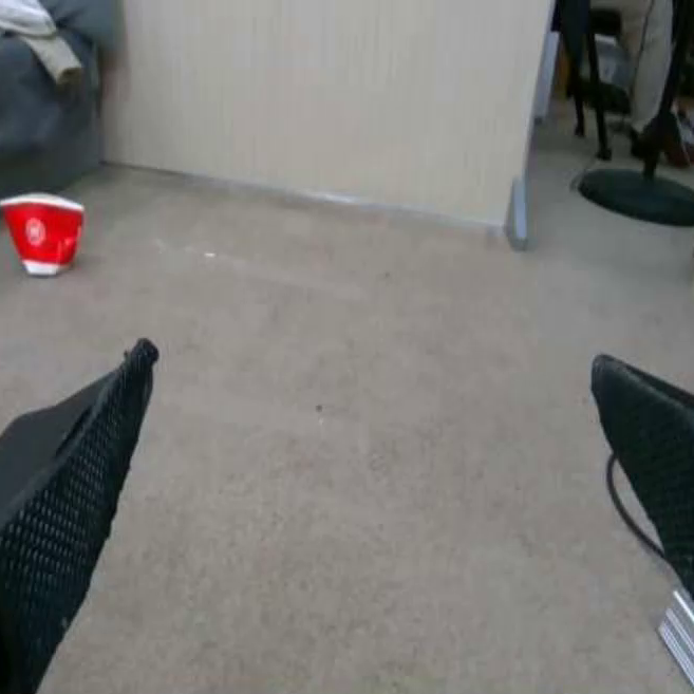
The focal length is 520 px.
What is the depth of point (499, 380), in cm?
82.5
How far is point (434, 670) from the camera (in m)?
0.457
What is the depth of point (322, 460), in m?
0.655
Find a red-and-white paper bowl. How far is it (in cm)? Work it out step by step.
Pixel: (44, 223)
Edges: (14, 242), (83, 218)
Apparent span = sqrt((83 - 14)^2 + (242 - 218)^2) = 73 px
Actual span: about 13.1 cm
Depth = focal length * actual span / apparent span = 520 * 13.1 / 73 = 93.3 cm
